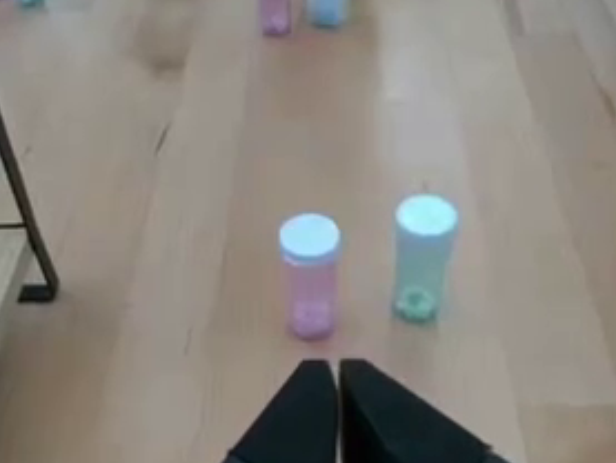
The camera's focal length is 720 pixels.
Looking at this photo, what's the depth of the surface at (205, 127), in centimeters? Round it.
Around 48 centimeters.
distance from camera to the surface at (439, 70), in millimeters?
The camera is 522 millimeters from the surface at (439, 70).
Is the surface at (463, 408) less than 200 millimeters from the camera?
no
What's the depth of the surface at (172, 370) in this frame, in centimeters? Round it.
I'd estimate 34 centimeters.
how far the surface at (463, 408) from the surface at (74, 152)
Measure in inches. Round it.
roughly 12 inches
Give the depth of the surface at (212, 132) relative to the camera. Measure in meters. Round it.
It's roughly 0.48 meters from the lens.
